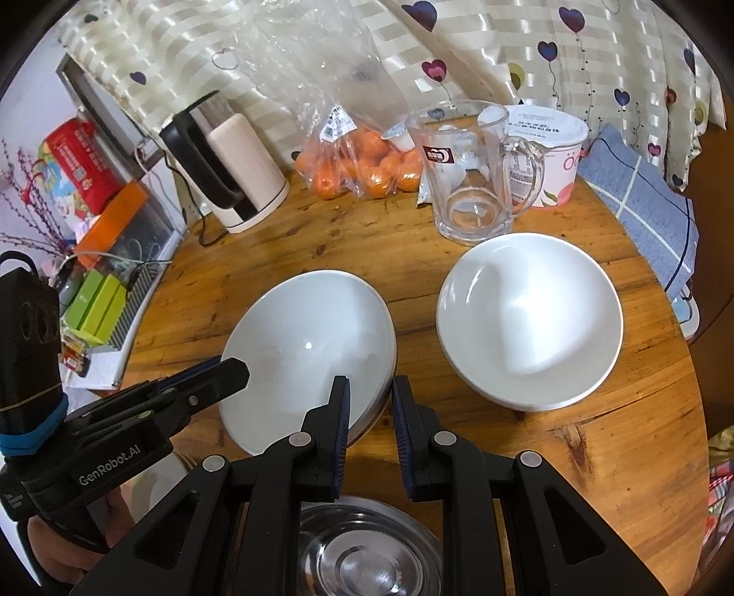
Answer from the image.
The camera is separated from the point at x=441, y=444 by 0.074m.
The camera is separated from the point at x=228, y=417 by 0.137m.
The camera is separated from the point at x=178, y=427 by 0.099m.
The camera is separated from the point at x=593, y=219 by 0.208m.
